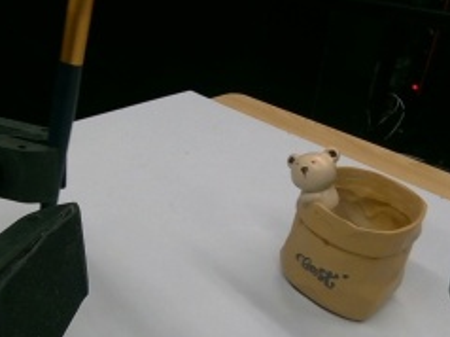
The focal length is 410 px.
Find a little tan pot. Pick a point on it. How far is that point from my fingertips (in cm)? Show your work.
Where the fingertips would meet: at (264, 230), depth ~ 11.2 cm
Little tan pot: at (345, 250), depth ~ 24.5 cm
Ahead = object depth - fingertip depth = 24.5 - 11.2 = 13.3 cm
Right of the fingertips ~ 5.9 cm
Down from the fingertips ~ 2.0 cm
Distance = sqrt(ahead**2 + right**2 + down**2) = sqrt(13.3**2 + 5.9**2 + 2.0**2) = 14.7 cm
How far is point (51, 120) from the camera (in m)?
0.152
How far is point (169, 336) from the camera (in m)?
0.258
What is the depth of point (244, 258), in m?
0.322
